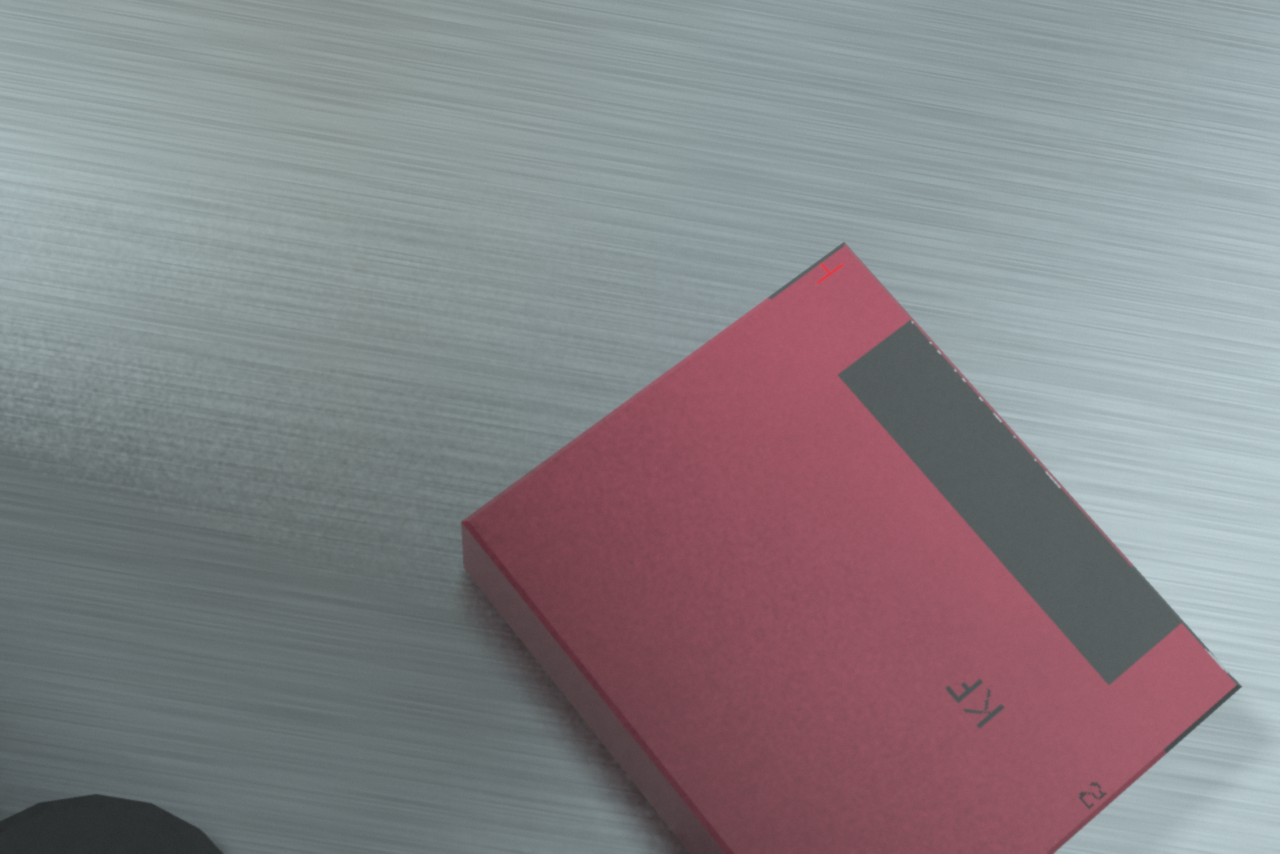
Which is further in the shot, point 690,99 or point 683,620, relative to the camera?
point 690,99

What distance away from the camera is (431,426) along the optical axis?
0.296 meters

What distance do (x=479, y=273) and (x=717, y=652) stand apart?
0.082 meters

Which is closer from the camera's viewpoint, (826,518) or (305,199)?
(826,518)

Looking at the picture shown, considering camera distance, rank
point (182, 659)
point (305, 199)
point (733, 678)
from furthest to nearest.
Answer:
point (305, 199) → point (182, 659) → point (733, 678)

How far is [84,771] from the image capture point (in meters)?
0.273

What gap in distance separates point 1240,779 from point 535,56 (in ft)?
0.546

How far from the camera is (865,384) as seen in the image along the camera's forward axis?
0.275 meters

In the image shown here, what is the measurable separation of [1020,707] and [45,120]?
0.185m

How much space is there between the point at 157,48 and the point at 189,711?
11.5 centimetres

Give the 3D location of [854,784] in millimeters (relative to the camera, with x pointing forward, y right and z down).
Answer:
(255, 30, 49)

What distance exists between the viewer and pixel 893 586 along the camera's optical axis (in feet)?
0.868

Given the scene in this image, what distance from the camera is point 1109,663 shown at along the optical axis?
26.3cm

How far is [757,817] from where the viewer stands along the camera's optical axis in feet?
0.827

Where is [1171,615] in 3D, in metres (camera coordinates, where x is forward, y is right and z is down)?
(0.266, 0.077, 0.027)

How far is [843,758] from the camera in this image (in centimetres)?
25.6

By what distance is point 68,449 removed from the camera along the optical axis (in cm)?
29.0
